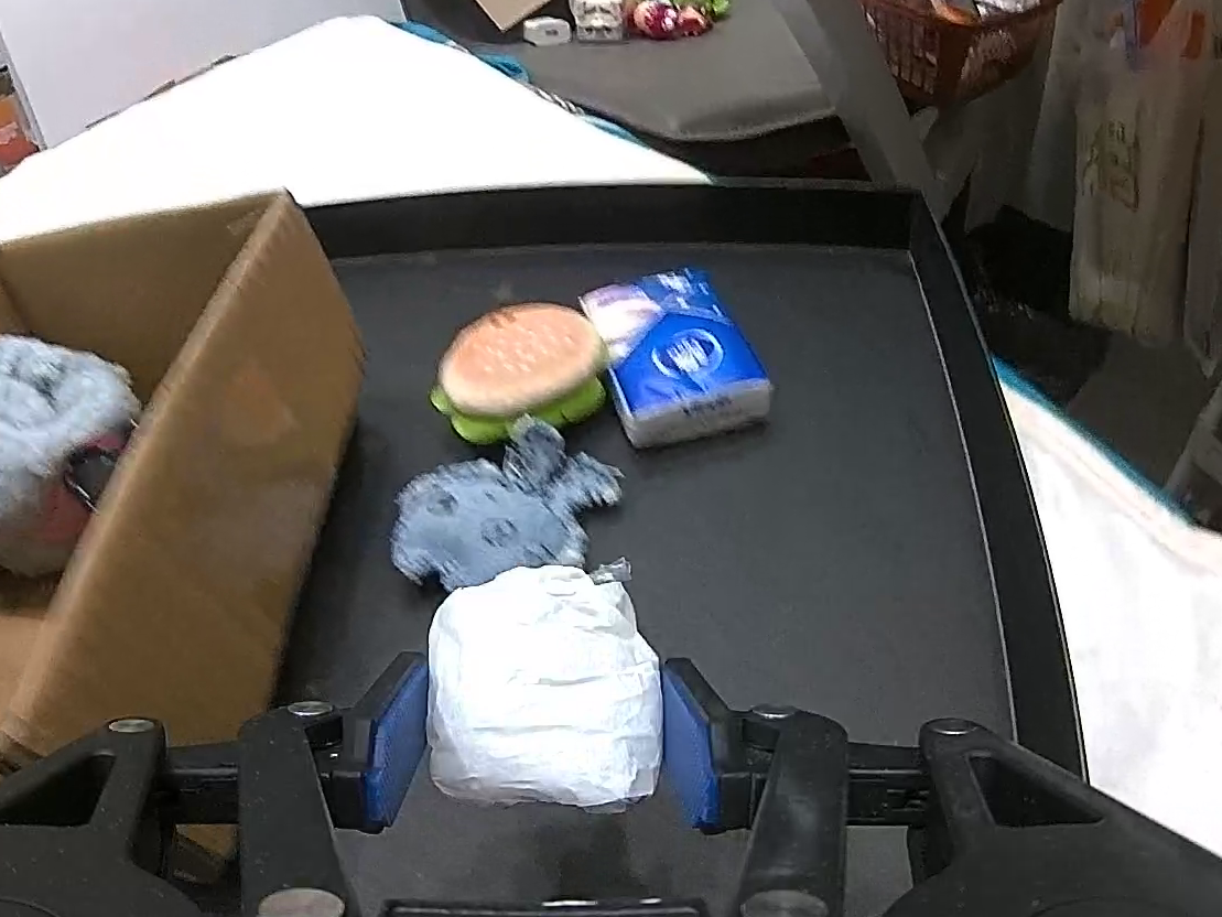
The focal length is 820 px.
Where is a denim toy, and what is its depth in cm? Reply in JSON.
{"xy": [490, 514], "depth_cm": 25.5}
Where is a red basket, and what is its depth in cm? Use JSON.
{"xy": [949, 33], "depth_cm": 46.2}
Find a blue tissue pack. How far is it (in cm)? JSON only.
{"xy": [684, 365], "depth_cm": 28.4}
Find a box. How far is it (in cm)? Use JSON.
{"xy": [192, 466], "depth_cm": 19.3}
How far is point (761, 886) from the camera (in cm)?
6.0
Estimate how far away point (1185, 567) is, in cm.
21.3
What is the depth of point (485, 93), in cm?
52.7
